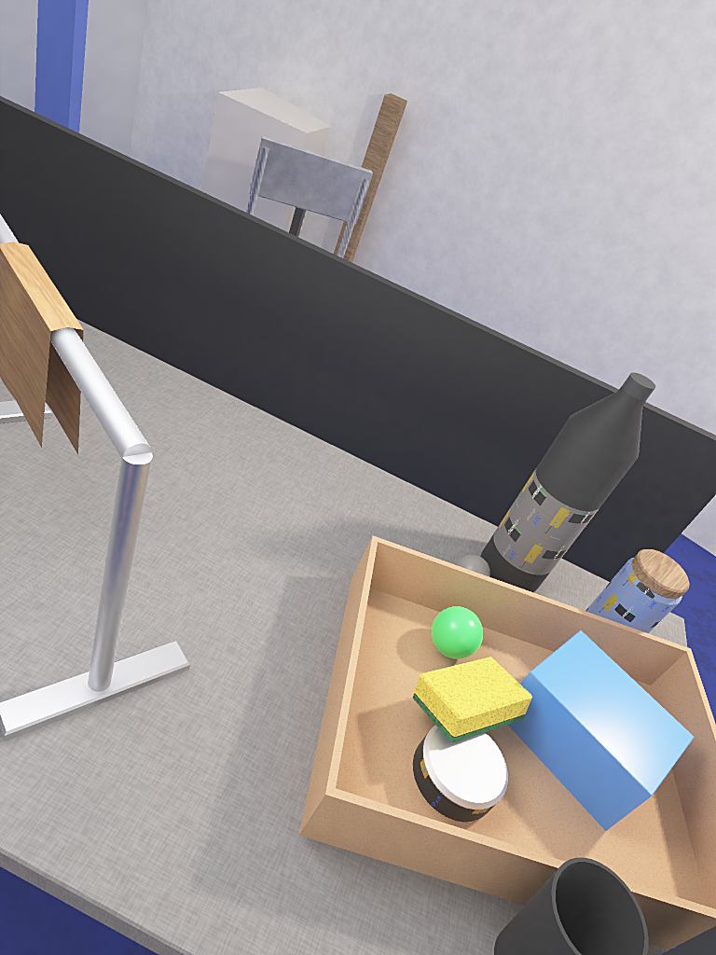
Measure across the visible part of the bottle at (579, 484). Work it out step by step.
Real size ≈ 8.5 cm
Opposite edges: (542, 459), (604, 501)
Size in pixels = √((604 - 542)² + (501 - 459)²) = 75 px
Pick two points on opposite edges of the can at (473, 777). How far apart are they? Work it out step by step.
Real size ≈ 8.7 cm
Opposite edges: (413, 768), (507, 782)
Size in pixels = √((507 - 413)² + (782 - 768)²) = 95 px
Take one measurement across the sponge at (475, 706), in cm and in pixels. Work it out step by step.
Real size ≈ 6.8 cm
Opposite edges: (461, 664), (484, 731)
Size in pixels = √((484 - 461)² + (731 - 664)²) = 71 px
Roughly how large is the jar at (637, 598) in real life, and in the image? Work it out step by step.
Real size ≈ 9.6 cm
Opposite edges: (618, 622), (672, 559)
Size in pixels = √((672 - 618)² + (622 - 559)²) = 83 px
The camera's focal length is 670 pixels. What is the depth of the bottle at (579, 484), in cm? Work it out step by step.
Distance from the camera = focal length · real size / size in pixels = 670 · 8.5 / 75 = 75.9 cm
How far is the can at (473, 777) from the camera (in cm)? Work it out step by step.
Distance from the camera = focal length · real size / size in pixels = 670 · 8.7 / 95 = 61.4 cm
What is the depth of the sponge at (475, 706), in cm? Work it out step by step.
Distance from the camera = focal length · real size / size in pixels = 670 · 6.8 / 71 = 64.2 cm
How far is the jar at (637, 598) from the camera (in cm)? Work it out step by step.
Distance from the camera = focal length · real size / size in pixels = 670 · 9.6 / 83 = 77.5 cm
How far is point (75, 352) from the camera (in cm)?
46.9
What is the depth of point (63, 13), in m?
2.047
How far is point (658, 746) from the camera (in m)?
0.645
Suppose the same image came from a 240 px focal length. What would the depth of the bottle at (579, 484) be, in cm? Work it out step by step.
Distance from the camera = focal length · real size / size in pixels = 240 · 8.5 / 75 = 27.2 cm
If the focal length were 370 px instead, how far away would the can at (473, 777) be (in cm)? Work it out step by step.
Distance from the camera = focal length · real size / size in pixels = 370 · 8.7 / 95 = 33.9 cm
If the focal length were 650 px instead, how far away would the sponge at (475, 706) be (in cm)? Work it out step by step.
Distance from the camera = focal length · real size / size in pixels = 650 · 6.8 / 71 = 62.3 cm
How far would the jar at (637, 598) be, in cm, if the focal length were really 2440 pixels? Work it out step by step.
Distance from the camera = focal length · real size / size in pixels = 2440 · 9.6 / 83 = 282.2 cm
